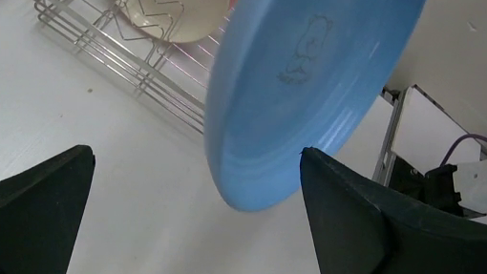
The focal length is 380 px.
If a printed copy of the photo were rotated by 180 degrees once, where would the blue plate at (330, 5) be, right or left?
a. left b. right
a. left
If the image were cropped to keep only x >= width / 2, would the part of the blue plate at (330, 5) be cut out?
a. no b. yes
a. no
